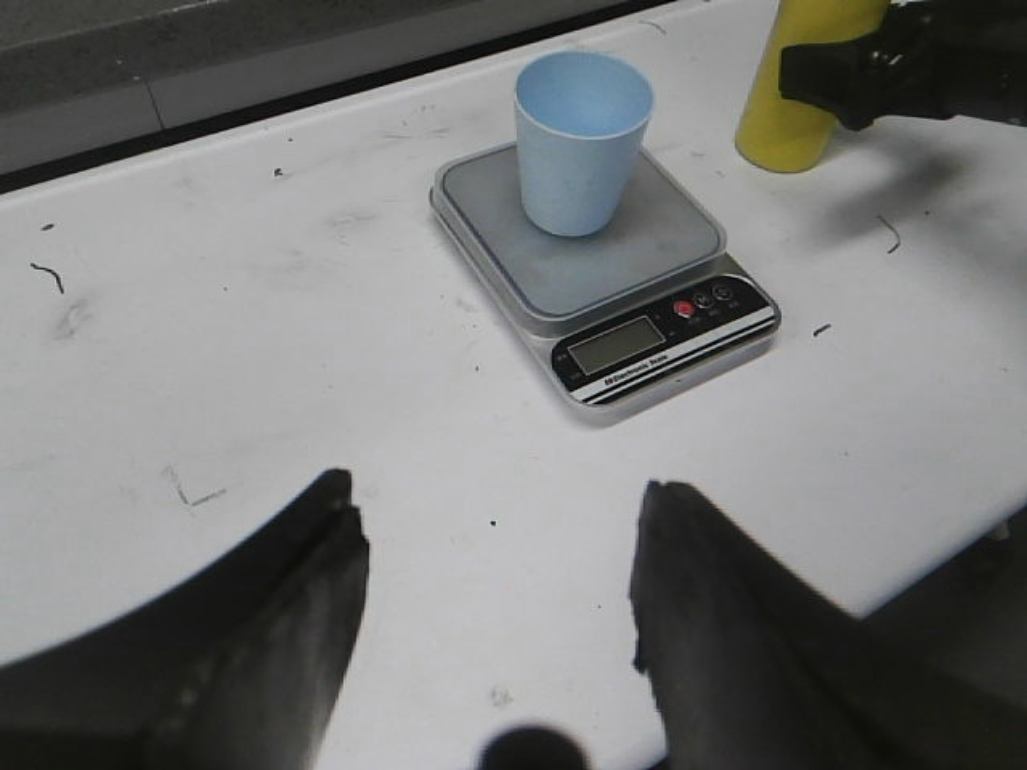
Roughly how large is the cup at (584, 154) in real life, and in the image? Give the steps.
Real size ≈ 10.0 cm
Edge pixels: (584, 52), (584, 235)
Apparent size = 235 − 52 = 183 px
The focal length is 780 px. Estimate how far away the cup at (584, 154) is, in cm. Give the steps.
Distance from the camera = focal length × real size ÷ apparent size = 780 × 10.0 ÷ 183 = 42.6 cm
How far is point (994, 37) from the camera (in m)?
0.414
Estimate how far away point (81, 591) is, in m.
0.365
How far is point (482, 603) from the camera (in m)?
0.370
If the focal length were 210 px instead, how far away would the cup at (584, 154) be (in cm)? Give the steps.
Distance from the camera = focal length × real size ÷ apparent size = 210 × 10.0 ÷ 183 = 11.5 cm
